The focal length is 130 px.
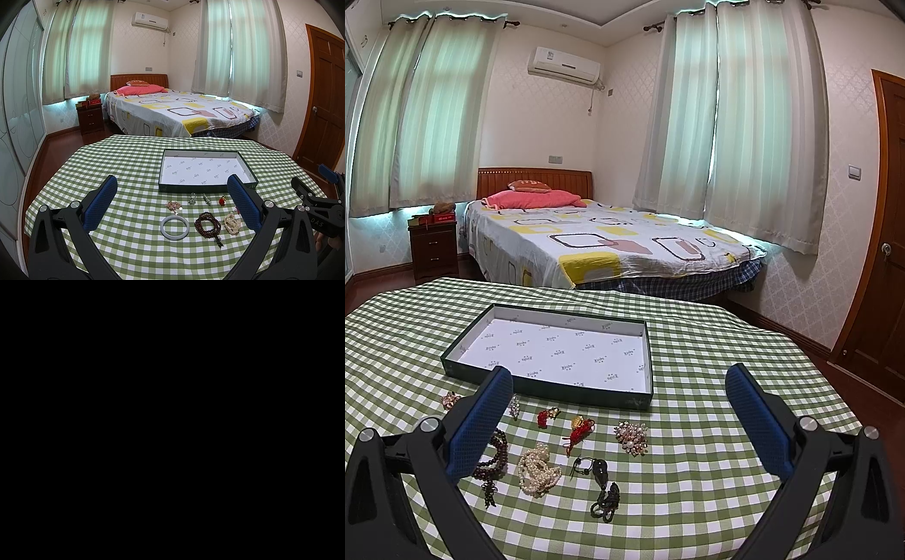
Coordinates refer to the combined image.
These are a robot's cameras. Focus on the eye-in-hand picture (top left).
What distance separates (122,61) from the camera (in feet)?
7.13

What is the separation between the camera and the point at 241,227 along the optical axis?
25.1cm

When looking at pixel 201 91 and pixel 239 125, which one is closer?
pixel 239 125

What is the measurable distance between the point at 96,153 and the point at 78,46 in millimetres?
2254

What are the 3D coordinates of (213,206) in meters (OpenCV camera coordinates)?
(0.114, 0.188, 0.325)

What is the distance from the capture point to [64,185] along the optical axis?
0.33m

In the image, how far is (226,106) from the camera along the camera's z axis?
4.794 feet

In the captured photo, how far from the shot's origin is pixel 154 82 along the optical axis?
2762mm

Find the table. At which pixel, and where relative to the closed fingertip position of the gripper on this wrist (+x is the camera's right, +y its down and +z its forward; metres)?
[129,155], offset (-0.186, 0.036, 0.417)

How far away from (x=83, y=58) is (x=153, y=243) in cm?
263.8

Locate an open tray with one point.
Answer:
(208, 190)

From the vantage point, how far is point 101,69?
1.89m

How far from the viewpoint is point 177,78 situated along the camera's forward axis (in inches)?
106.80

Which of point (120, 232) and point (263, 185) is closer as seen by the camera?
point (120, 232)

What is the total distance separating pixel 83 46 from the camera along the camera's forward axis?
58.93 inches

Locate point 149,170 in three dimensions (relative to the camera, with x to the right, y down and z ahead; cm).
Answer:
(-8.4, 11.3, 46.8)

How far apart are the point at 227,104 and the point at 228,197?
1.41m

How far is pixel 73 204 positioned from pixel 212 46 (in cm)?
239.8

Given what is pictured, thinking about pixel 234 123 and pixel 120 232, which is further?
pixel 234 123
